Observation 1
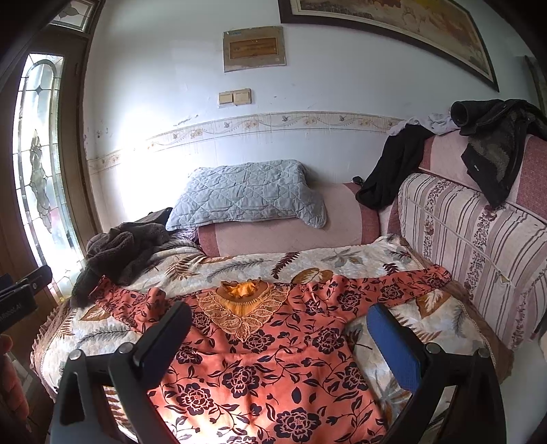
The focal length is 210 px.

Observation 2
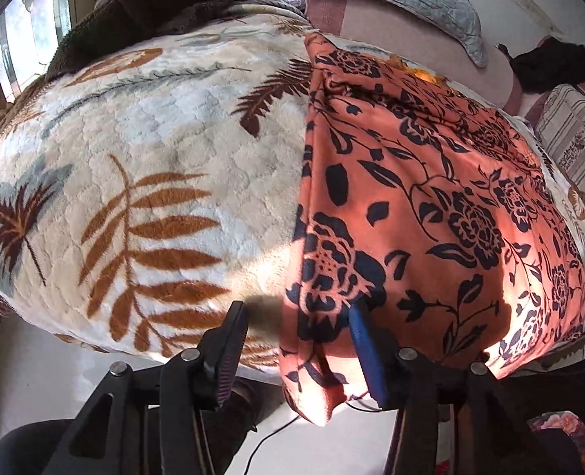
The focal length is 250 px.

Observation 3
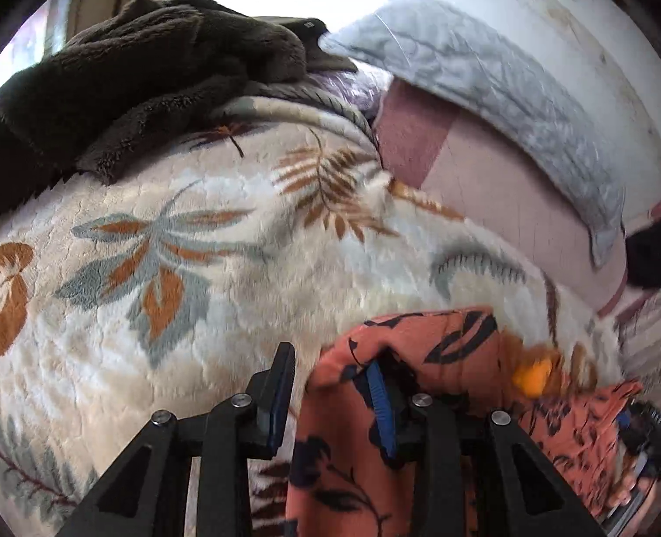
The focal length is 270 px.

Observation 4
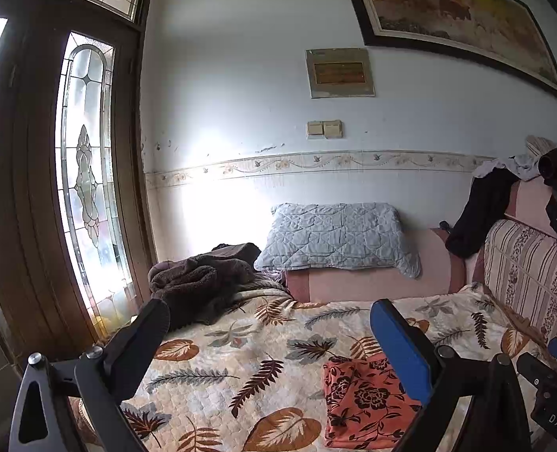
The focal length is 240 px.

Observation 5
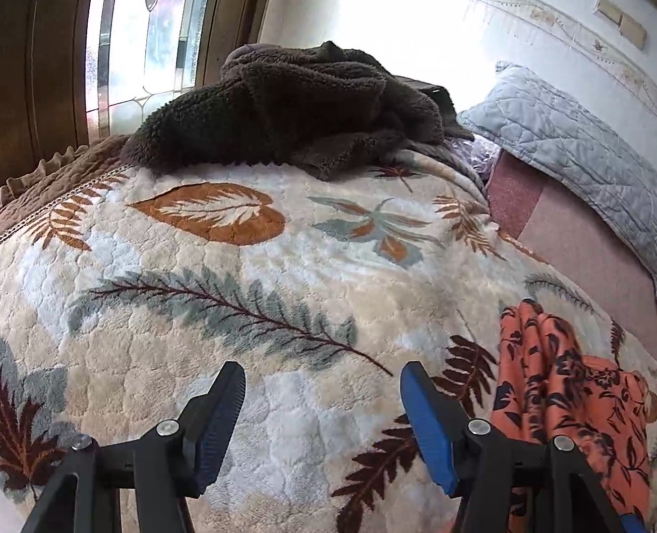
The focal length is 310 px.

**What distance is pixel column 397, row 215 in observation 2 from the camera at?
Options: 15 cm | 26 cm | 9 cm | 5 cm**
15 cm

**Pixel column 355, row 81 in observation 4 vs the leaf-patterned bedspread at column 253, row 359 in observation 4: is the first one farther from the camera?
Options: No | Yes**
Yes

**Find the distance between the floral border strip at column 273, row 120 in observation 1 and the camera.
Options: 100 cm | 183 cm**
100 cm

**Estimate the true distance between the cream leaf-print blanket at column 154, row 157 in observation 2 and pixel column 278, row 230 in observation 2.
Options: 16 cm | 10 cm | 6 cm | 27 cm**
10 cm

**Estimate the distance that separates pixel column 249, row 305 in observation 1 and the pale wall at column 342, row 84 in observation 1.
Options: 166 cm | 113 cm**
113 cm

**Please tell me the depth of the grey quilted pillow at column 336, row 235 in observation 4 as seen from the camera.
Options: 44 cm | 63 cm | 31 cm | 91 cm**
91 cm

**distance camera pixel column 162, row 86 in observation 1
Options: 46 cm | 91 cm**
91 cm

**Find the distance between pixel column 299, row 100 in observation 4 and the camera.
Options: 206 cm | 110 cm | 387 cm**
110 cm

